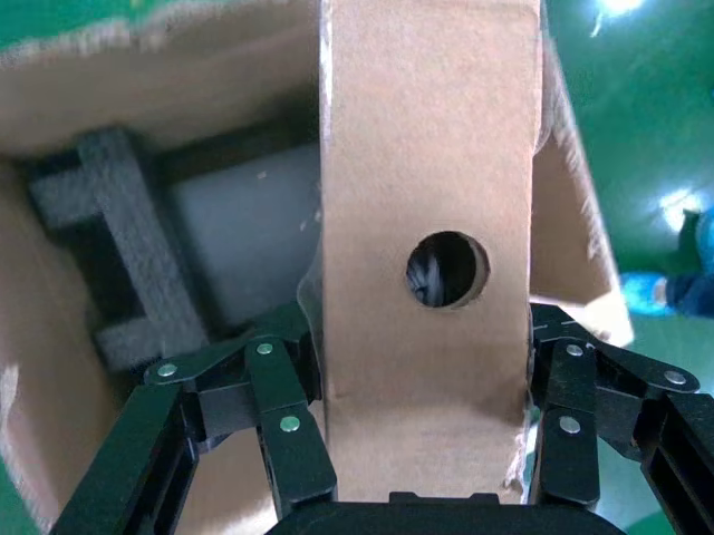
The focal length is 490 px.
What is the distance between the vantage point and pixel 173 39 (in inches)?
12.52

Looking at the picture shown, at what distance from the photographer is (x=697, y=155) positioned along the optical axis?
80.8 centimetres

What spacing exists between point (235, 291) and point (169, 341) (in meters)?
0.125

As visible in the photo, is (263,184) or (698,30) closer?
(263,184)

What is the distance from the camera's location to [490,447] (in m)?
0.117

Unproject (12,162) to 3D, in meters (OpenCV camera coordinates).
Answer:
(-0.283, -0.087, 0.420)

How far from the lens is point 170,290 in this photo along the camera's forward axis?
44.3 cm

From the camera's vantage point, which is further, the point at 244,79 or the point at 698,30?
the point at 698,30

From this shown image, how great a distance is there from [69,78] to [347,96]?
0.298 meters

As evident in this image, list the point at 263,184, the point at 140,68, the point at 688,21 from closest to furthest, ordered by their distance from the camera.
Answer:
the point at 140,68 < the point at 263,184 < the point at 688,21

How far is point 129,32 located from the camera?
0.300 metres

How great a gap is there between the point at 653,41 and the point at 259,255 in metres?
0.730

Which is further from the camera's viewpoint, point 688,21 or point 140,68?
point 688,21

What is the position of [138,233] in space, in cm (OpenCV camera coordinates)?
(-18.8, -2.9, 43.4)

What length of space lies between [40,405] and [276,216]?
0.983 ft

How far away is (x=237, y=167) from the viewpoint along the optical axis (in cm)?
54.4

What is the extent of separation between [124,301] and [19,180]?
0.156 m

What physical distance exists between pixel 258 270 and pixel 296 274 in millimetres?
43

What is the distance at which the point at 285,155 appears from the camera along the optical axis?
0.552 meters

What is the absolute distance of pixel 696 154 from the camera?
2.648ft

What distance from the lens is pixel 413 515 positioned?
0.069m

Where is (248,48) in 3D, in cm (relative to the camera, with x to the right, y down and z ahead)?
(-7.8, -15.9, 36.1)

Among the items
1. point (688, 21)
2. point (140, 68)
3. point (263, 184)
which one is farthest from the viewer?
point (688, 21)
